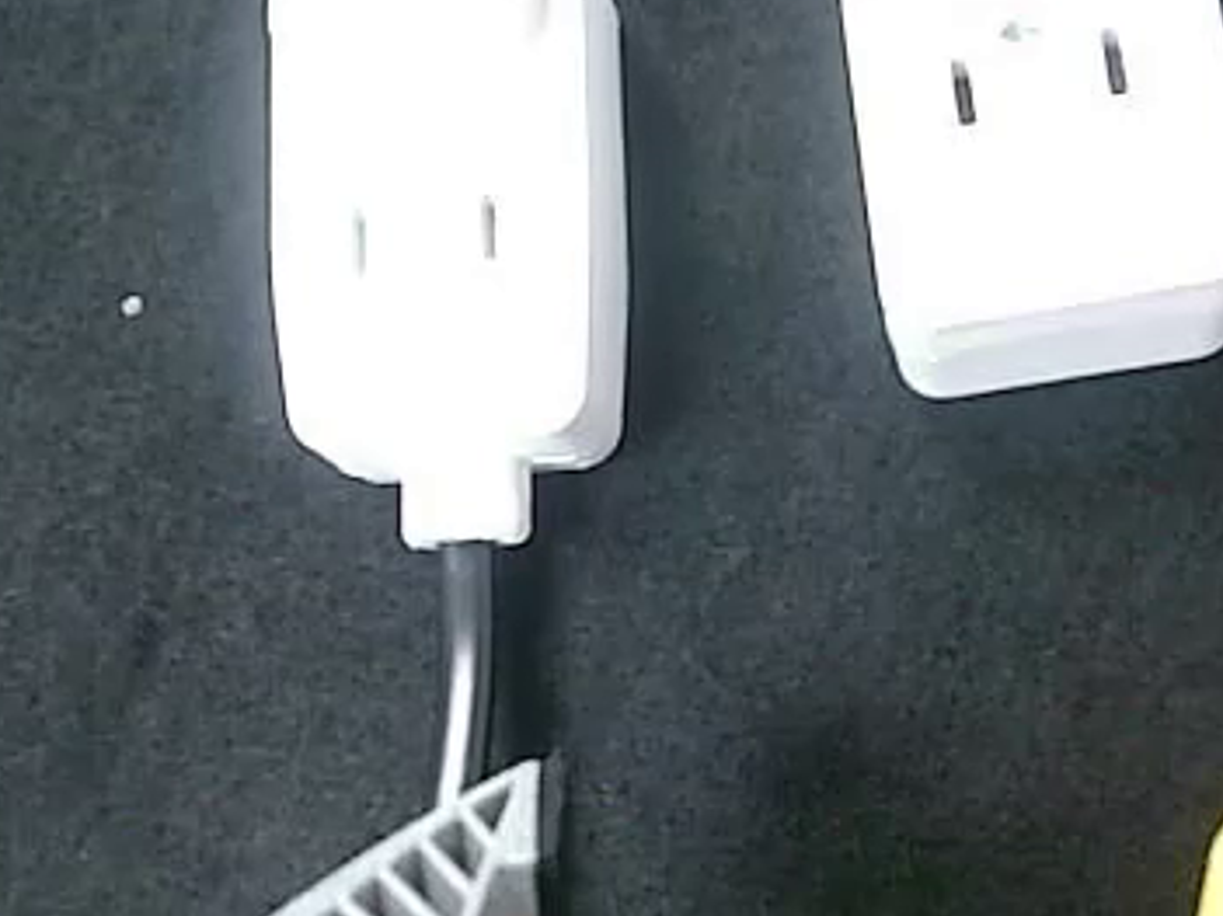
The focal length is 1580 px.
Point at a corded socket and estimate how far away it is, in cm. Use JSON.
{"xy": [447, 207], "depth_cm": 13.6}
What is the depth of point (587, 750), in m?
0.15
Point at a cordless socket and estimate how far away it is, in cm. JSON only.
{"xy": [1054, 81], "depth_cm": 12.8}
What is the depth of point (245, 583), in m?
0.16
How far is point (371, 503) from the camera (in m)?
0.16
